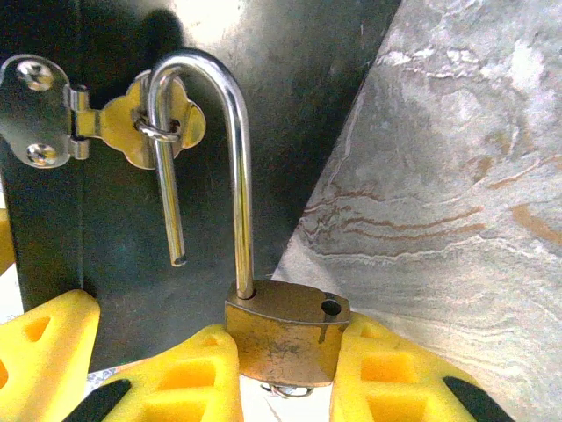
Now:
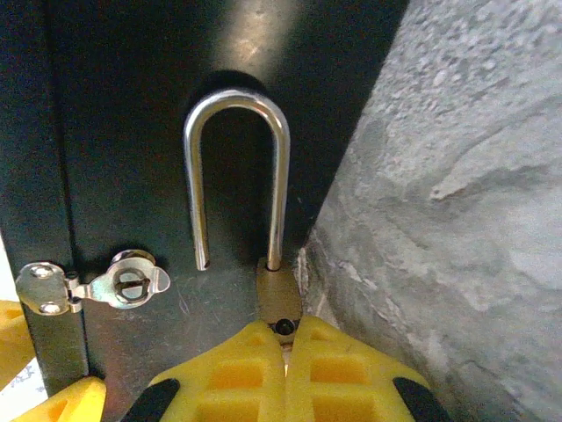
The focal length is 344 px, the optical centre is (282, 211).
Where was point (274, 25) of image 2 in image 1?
out of view
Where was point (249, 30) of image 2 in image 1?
out of view
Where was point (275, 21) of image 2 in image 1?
out of view
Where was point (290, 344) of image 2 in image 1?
on the gripper
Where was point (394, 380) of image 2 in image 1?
on the gripper
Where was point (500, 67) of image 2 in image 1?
out of view
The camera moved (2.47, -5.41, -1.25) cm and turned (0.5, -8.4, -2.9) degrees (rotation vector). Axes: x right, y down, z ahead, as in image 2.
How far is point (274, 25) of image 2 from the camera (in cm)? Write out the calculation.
Same point in image 1: out of view, so can't triangulate
Estimated depth ≈ 7.3 cm
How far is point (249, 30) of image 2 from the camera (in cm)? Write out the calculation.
Same point in image 1: out of view, so can't triangulate
Estimated depth ≈ 7.2 cm
